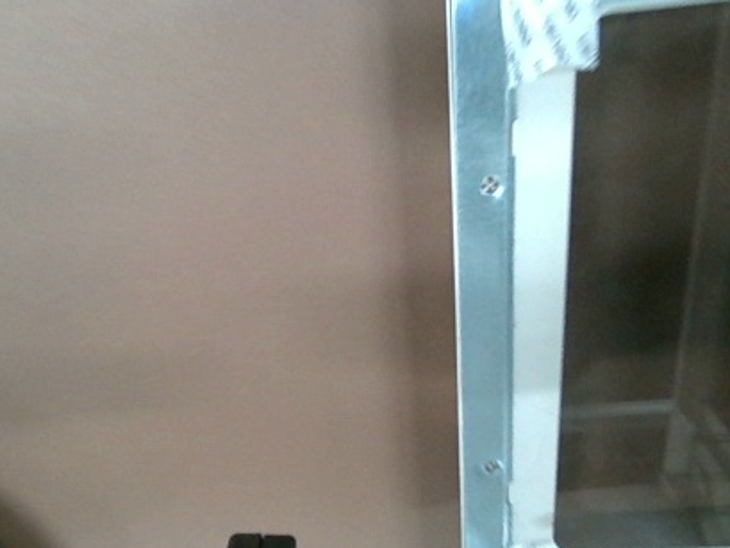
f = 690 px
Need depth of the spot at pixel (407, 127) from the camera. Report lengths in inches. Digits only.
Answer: 10.8
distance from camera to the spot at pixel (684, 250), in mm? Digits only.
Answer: 297
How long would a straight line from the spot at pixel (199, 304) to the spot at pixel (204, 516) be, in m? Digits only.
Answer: 0.118
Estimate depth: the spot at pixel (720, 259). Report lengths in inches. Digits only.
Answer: 11.7
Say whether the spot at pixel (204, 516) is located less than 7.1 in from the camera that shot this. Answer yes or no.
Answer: No.
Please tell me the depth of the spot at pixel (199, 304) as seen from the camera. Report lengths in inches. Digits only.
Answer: 11.6
